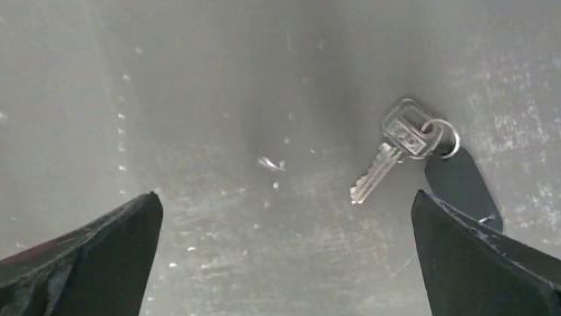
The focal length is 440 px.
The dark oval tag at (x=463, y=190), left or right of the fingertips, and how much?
7.7 cm to the right

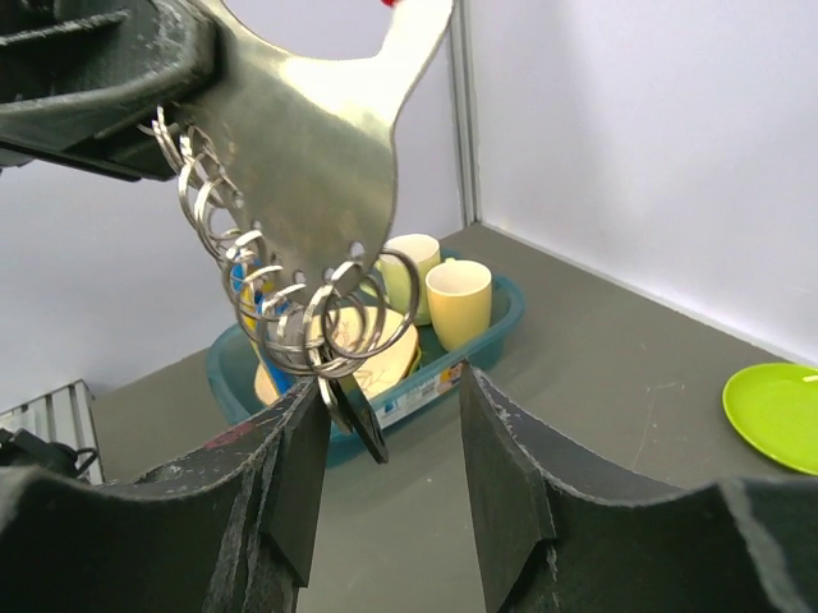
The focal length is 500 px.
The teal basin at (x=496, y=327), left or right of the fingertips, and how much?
10.3 cm to the right

